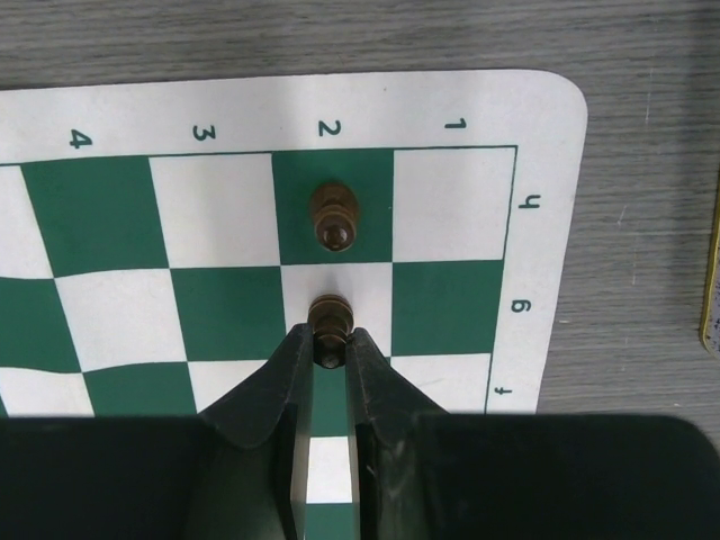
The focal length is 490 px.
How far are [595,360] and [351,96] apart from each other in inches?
5.15

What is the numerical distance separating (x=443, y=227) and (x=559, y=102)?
0.049 metres

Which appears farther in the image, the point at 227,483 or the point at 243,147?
the point at 243,147

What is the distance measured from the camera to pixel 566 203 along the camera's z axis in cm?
15.7

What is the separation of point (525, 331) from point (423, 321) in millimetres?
37

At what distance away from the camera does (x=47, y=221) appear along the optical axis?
149 mm

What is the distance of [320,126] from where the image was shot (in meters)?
0.143

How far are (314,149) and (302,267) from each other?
39 mm

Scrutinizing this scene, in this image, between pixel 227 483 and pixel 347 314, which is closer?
pixel 227 483

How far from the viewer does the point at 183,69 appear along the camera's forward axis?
135 millimetres

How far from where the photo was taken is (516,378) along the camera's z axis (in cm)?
18.5

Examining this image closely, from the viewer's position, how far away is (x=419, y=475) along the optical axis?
0.040 m

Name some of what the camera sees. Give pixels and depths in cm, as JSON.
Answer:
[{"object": "dark pawn", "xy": [330, 311], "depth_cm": 16.0}]

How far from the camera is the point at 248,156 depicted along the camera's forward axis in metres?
0.145

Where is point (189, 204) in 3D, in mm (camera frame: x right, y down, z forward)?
(-53, -21, 150)

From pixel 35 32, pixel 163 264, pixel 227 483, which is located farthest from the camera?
pixel 163 264

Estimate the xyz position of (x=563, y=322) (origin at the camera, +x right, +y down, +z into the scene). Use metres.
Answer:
(0.072, 0.019, 0.177)

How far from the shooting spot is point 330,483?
0.201 meters
